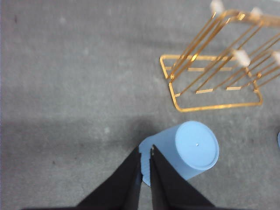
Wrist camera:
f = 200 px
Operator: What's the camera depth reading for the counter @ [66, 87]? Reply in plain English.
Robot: 0.325 meters.
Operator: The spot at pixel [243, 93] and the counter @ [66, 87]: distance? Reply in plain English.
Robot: Somewhere around 0.379 meters.
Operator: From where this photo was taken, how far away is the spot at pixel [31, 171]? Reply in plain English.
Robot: Approximately 0.259 meters.
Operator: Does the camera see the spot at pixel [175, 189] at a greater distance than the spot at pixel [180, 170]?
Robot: No
